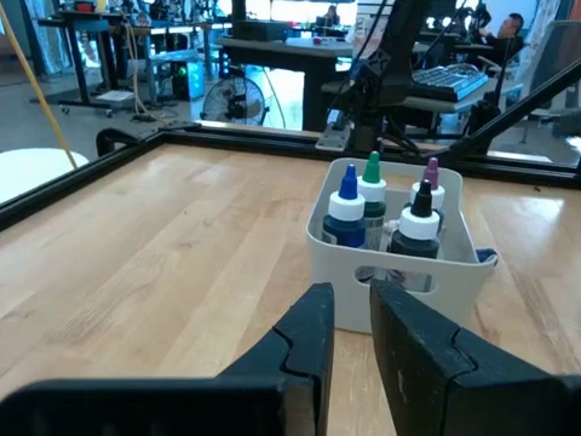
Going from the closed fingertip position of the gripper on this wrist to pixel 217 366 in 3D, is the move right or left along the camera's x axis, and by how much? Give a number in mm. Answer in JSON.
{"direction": "left", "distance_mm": 67}

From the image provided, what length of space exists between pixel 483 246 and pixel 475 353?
416mm

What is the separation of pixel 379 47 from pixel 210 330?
0.471 metres

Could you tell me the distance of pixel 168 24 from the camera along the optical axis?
3966 mm

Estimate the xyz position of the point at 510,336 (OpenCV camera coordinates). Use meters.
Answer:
(0.179, 0.096, 0.308)

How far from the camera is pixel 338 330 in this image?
0.308m

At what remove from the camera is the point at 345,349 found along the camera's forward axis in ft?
0.957

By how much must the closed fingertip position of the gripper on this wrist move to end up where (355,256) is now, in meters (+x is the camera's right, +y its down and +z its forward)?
(0.029, 0.006, 0.159)

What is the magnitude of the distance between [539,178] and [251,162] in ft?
1.531

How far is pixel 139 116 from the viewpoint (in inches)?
144.17

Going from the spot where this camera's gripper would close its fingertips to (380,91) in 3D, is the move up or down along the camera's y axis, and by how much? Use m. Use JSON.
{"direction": "up", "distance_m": 0.216}

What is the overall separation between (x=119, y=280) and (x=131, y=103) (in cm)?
399.1

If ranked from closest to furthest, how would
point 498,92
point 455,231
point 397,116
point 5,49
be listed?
point 455,231 → point 498,92 → point 397,116 → point 5,49

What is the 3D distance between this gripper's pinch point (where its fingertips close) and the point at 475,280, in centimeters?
18.8

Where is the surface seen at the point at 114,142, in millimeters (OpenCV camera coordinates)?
(-292, -126, 668)

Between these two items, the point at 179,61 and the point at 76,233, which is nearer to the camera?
the point at 76,233

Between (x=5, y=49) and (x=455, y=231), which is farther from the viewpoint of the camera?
(x=5, y=49)

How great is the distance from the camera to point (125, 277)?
36.6 cm

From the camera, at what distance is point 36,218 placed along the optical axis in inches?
18.12

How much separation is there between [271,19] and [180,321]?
107.4 centimetres

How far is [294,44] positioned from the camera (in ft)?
3.573

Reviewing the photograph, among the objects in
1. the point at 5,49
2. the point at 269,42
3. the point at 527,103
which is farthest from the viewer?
the point at 5,49

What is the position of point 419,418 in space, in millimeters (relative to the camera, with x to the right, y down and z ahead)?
(24, 37, 70)

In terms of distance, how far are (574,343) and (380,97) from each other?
0.431 metres

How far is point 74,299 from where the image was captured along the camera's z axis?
33.7 centimetres

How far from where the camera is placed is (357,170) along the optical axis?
0.425 m

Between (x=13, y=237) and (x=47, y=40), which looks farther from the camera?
(x=47, y=40)
